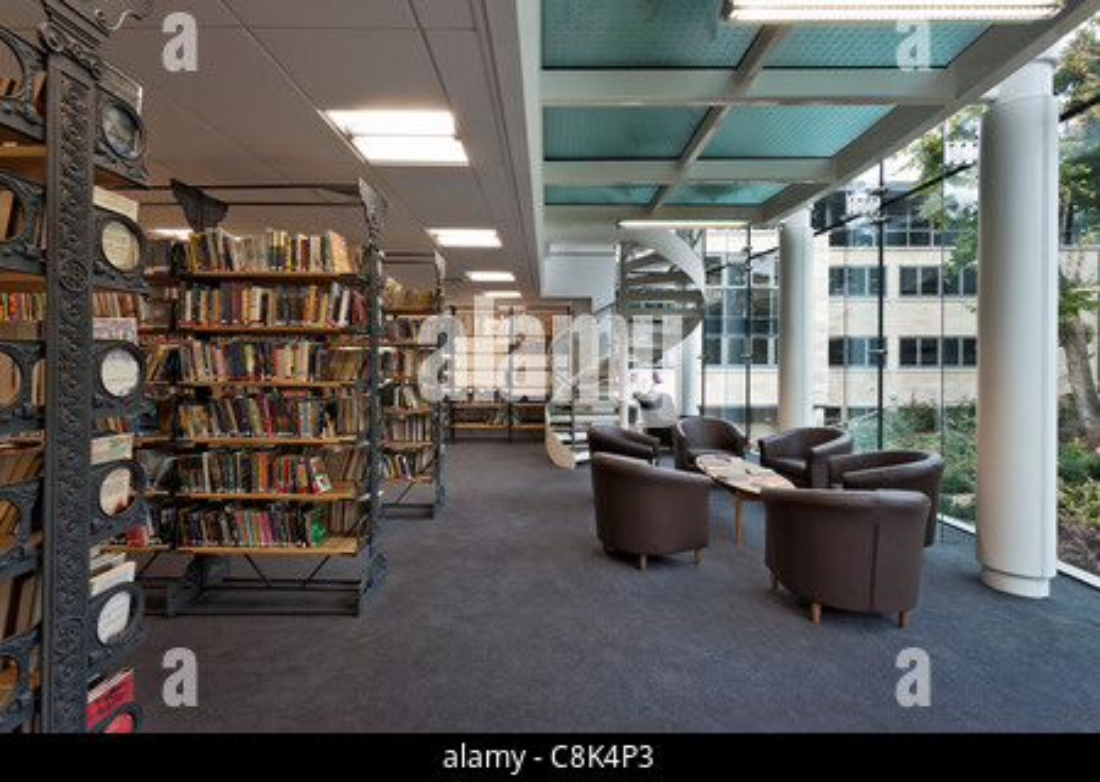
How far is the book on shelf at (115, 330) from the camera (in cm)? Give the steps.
Endpoints: (92, 329), (137, 331)
Real span ≈ 12.6 cm
Apparent span = √((137 − 92)² + (331 − 329)²) = 45 px
Focal length ≈ 490 px
Depth = focal length × real span ÷ apparent span = 490 × 12.6 ÷ 45 = 137.2 cm
